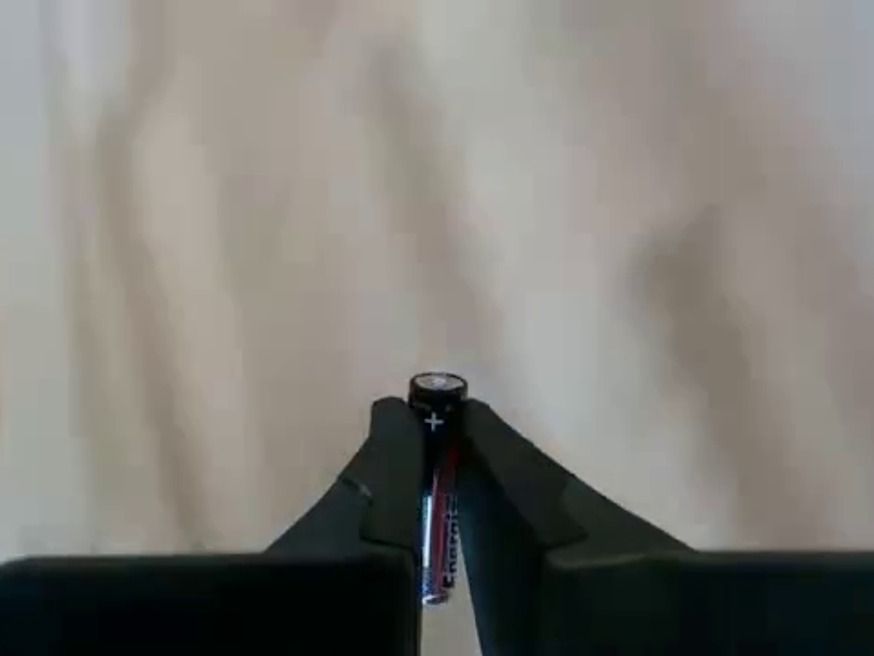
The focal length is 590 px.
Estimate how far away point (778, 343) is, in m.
0.176
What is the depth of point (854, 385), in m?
0.171
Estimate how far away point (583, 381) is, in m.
0.180
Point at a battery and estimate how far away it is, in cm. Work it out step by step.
Position in the image: (437, 390)
Edges: (437, 374), (437, 604)
Span in pixels = 604 − 374 = 230 px
Real span ≈ 3.9 cm
Distance from the camera = focal length × real span ÷ span in pixels = 590 × 3.9 ÷ 230 = 10.0 cm
